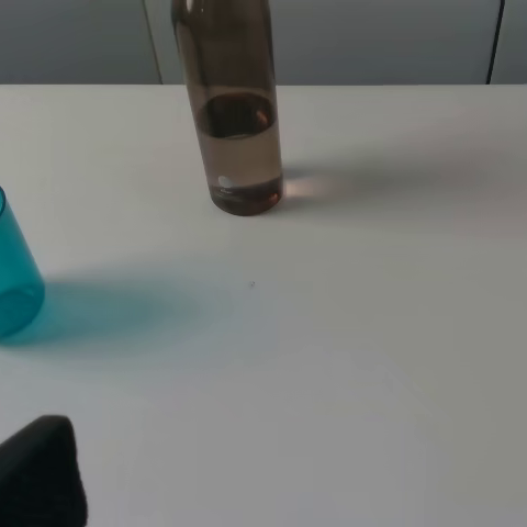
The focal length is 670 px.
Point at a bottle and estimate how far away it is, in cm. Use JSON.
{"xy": [223, 35], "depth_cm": 43.8}
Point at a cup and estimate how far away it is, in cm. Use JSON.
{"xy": [1, 280], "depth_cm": 43.5}
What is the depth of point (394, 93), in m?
0.66
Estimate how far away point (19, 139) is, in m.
0.61
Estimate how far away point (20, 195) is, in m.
0.56
